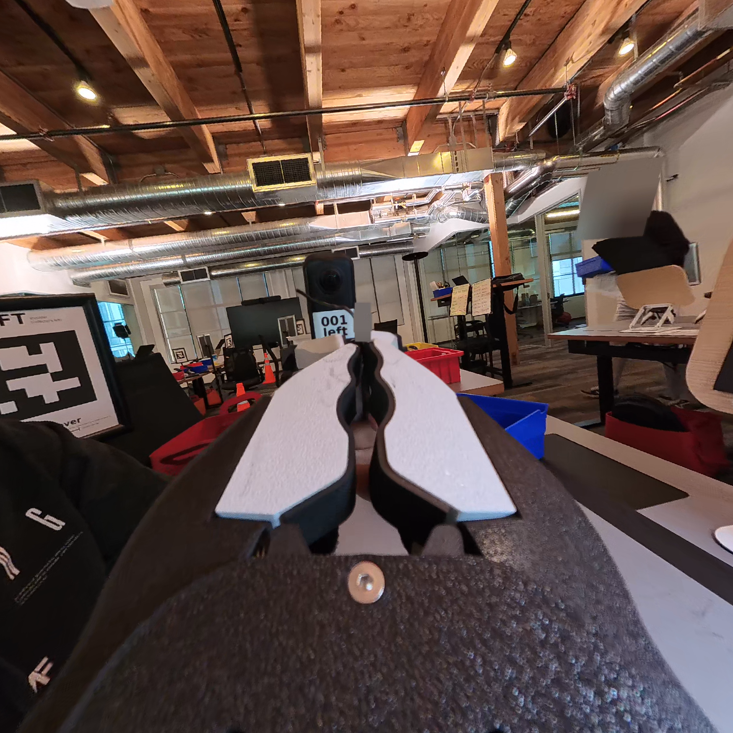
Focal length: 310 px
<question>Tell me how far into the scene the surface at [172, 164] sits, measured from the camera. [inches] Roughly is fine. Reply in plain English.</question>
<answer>In this image, the depth of the surface at [172, 164] is roughly 147 inches.</answer>
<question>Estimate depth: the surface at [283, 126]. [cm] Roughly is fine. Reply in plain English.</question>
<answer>The surface at [283, 126] has a depth from the camera of 358 centimeters.</answer>
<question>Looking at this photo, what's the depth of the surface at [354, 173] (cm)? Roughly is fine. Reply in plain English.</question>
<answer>The surface at [354, 173] sits 350 centimeters from the camera.</answer>
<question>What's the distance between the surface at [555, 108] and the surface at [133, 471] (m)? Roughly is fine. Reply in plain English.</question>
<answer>The surface at [133, 471] lies at a distance from the surface at [555, 108] of about 4.69 meters.</answer>
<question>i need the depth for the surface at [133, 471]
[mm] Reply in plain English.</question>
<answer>The camera sees the surface at [133, 471] at a depth of 386 millimeters.</answer>
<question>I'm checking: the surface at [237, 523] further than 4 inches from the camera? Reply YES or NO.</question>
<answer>NO</answer>
